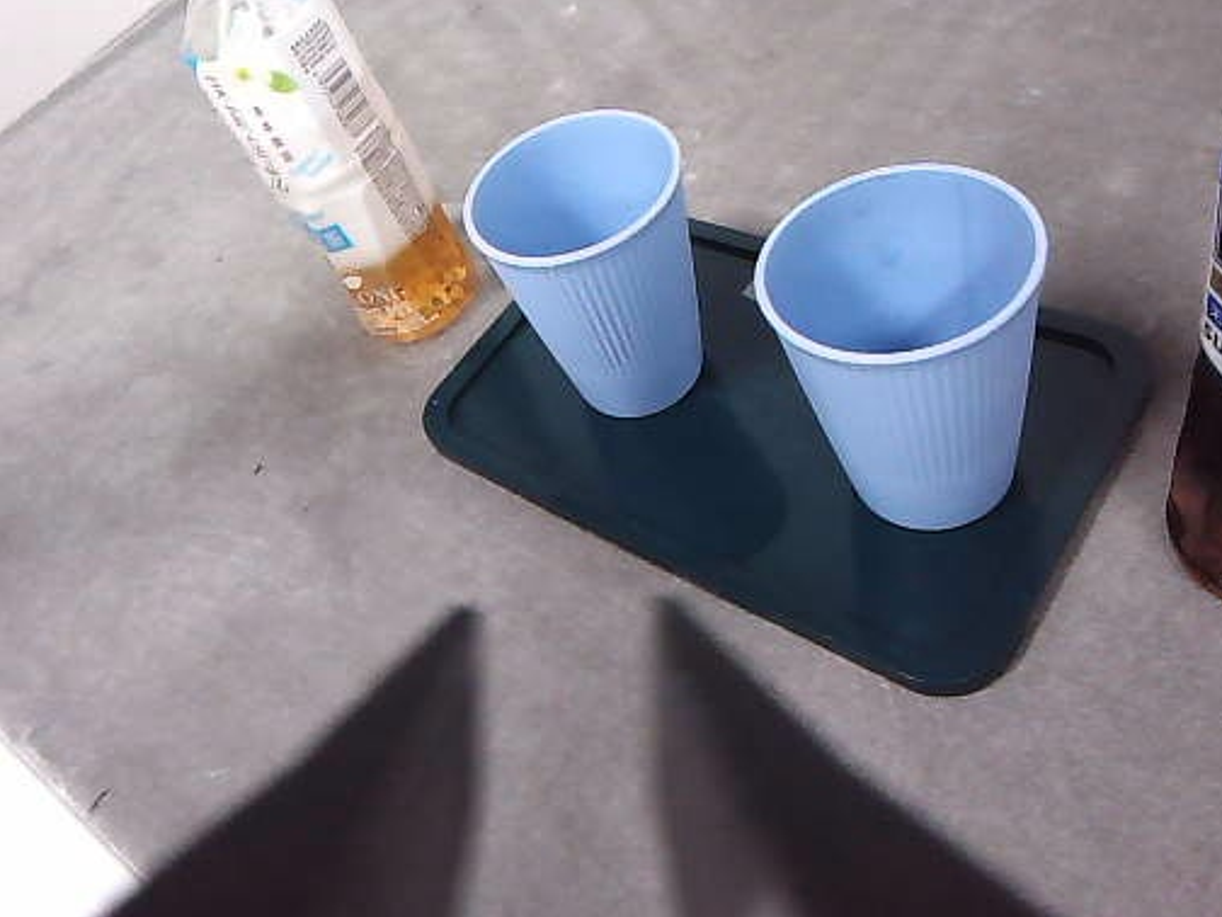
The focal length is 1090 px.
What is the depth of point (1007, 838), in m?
0.319
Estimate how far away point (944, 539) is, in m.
0.379
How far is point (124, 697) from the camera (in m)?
0.454
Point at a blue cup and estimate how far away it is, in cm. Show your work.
Position in the image: (575, 209)
Endpoints: (564, 117), (598, 408)
Size in pixels = √((598 − 564)² + (408 − 117)²) = 293 px
Physical size ≈ 11.9 cm
Distance = focal length × physical size ÷ size in pixels = 1090 × 11.9 ÷ 293 = 44.3 cm
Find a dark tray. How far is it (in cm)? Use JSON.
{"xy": [726, 488], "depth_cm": 42.1}
